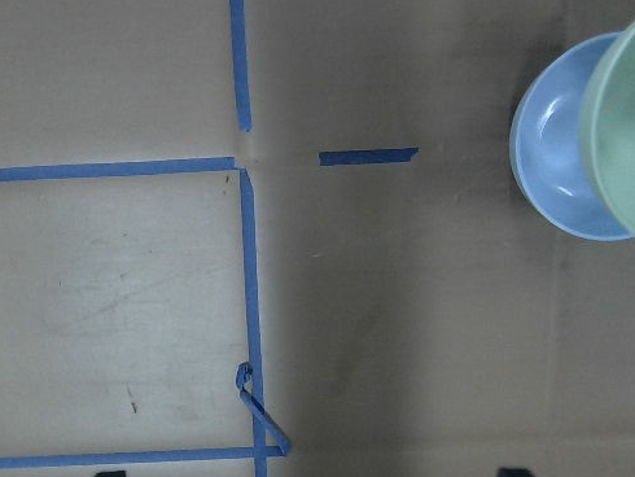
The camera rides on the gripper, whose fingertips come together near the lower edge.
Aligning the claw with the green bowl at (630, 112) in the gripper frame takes 0.21m right and 0.13m up.
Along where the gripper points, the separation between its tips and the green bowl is 0.23m.
